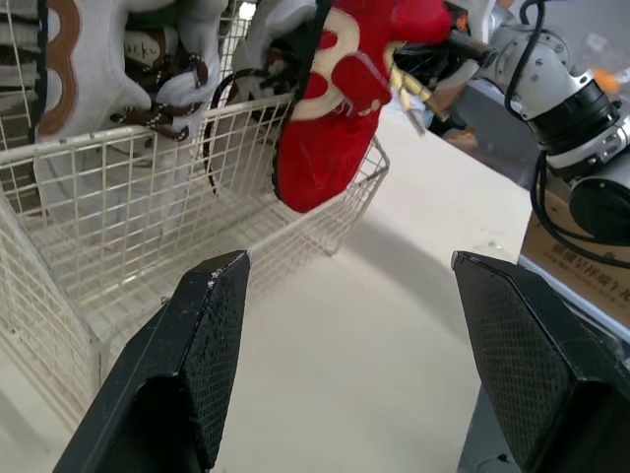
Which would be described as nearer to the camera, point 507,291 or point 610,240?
point 507,291

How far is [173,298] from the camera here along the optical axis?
0.072 m

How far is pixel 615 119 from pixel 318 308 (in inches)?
11.24

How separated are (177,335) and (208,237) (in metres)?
0.285

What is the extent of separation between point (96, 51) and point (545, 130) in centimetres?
33.0

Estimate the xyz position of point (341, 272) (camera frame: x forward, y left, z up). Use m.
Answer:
(0.371, -0.023, -0.037)

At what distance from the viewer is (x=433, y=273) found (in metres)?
0.423

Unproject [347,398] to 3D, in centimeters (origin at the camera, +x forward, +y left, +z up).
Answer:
(27.6, -2.2, -11.8)

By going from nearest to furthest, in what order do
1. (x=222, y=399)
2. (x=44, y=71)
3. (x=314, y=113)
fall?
(x=222, y=399) → (x=44, y=71) → (x=314, y=113)

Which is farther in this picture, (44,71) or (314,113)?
(314,113)

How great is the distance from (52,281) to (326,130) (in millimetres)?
164

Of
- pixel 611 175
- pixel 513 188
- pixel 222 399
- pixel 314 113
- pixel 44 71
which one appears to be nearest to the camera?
pixel 222 399

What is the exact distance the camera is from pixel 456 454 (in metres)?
0.275

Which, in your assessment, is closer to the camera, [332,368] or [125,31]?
[125,31]

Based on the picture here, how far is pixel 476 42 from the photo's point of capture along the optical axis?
0.258 m

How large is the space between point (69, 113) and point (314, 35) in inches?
5.25

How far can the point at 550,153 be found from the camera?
334 mm

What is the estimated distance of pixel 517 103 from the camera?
343 mm

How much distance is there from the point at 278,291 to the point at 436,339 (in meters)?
0.152

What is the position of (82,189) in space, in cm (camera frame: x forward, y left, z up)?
(18.5, 11.3, 2.1)

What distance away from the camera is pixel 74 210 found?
190 mm

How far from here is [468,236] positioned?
1.666ft

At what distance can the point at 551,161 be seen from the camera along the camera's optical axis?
1.103 ft
